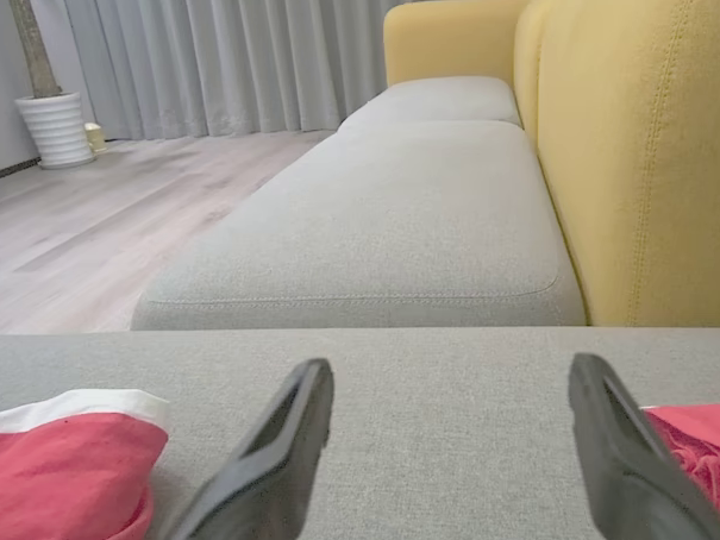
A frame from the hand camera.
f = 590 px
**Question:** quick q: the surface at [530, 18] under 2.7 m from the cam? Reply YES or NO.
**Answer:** YES

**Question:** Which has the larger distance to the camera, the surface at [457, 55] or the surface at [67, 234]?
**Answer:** the surface at [457, 55]

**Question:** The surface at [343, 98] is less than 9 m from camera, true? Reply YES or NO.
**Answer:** YES

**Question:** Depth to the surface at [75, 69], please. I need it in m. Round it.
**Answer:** 4.0 m

